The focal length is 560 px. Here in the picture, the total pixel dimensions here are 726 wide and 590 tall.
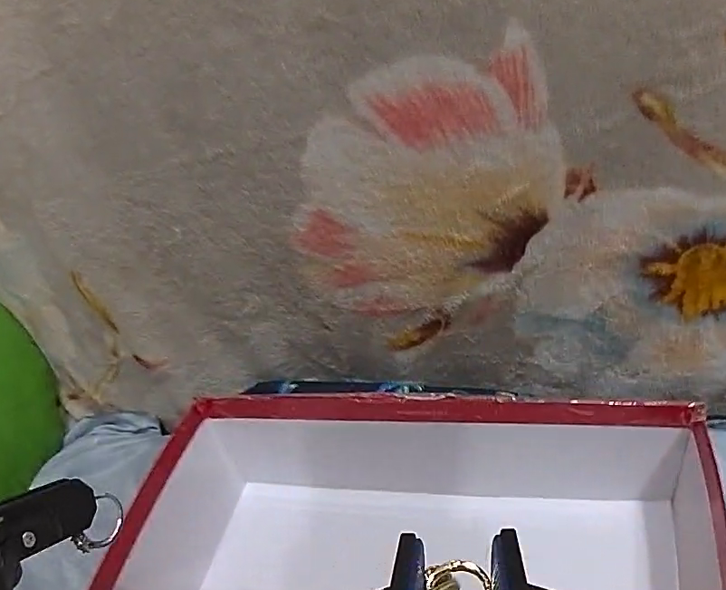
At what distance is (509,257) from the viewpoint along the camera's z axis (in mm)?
343

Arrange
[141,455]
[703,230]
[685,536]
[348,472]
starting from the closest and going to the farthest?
1. [685,536]
2. [703,230]
3. [348,472]
4. [141,455]

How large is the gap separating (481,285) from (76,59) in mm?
324

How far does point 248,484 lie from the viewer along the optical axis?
41.4 cm

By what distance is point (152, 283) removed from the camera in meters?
0.44

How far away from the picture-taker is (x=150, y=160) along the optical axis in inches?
14.41

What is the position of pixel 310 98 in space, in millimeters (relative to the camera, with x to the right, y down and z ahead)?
(-33, -112, 307)

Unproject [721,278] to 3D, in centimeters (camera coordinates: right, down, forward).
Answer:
(21.6, -1.9, 29.6)

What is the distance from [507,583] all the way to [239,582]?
0.31m

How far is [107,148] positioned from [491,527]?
37.4cm

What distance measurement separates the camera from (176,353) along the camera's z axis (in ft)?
1.59

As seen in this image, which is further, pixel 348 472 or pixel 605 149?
pixel 348 472

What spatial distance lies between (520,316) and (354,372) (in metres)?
0.14

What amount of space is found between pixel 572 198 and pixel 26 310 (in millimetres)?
531

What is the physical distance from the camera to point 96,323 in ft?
1.61

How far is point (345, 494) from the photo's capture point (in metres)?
0.38

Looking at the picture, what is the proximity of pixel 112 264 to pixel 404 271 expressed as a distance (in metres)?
0.25

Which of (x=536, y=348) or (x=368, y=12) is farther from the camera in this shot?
(x=536, y=348)

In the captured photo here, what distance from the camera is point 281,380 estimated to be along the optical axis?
482 millimetres

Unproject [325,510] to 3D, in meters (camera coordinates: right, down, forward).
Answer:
(-0.029, 0.150, 0.376)

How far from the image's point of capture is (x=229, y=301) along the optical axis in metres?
0.43

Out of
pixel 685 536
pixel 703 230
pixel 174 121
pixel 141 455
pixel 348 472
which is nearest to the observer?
pixel 685 536

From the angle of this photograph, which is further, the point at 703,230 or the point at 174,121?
the point at 174,121
